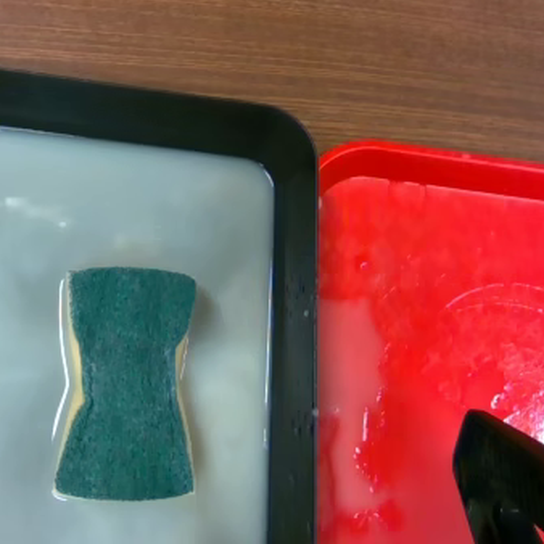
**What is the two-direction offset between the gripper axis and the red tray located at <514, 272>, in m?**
Shift 0.170 metres to the right and 0.057 metres down.

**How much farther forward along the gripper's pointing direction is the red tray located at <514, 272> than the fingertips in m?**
Still 0.173 metres.

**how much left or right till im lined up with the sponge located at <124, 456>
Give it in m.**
Estimate: 0.026 metres to the left.

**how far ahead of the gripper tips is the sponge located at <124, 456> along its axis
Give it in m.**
0.073 metres.

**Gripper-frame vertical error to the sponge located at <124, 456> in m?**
It's 0.082 metres down.

